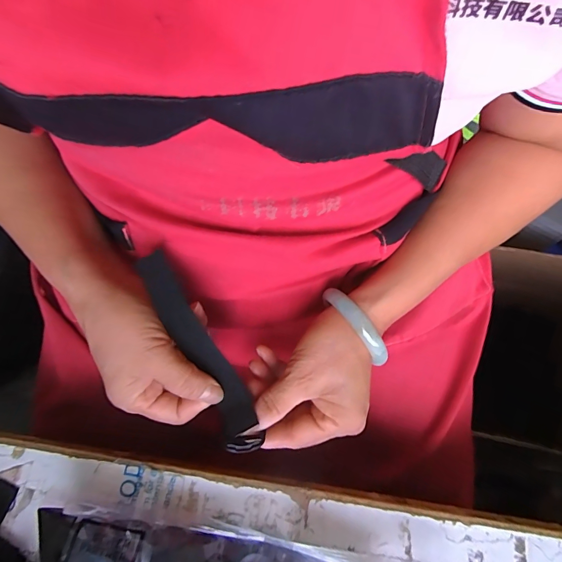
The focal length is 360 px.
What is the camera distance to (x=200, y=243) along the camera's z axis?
256 mm

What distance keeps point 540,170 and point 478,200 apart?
0.050 m

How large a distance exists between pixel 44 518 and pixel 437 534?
0.275 m

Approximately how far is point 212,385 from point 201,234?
0.355 feet

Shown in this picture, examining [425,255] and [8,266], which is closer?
[425,255]

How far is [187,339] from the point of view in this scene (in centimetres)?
25.9

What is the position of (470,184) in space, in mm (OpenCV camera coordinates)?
(147, -75, 278)

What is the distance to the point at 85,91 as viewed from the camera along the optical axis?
15.7 centimetres

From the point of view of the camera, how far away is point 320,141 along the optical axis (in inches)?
7.22

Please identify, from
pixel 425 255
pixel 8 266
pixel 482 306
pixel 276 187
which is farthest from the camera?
pixel 8 266

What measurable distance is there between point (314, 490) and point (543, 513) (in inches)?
27.93

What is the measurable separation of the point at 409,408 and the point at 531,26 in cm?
29.9

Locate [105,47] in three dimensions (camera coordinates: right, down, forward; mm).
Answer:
(-71, -95, 145)

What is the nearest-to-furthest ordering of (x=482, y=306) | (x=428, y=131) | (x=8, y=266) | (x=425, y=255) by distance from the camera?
(x=428, y=131)
(x=425, y=255)
(x=482, y=306)
(x=8, y=266)

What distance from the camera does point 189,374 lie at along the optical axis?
0.243 m

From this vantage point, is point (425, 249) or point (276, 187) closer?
point (276, 187)

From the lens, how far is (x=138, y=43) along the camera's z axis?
0.142 metres

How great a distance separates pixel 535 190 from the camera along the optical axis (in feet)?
0.896

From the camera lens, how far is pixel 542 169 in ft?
0.877

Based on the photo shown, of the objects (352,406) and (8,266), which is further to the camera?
(8,266)

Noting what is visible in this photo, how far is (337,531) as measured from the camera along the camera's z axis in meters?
0.263

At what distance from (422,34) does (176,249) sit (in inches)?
7.60

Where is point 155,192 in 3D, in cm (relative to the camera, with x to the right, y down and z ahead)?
(-8.5, -6.0, 24.2)
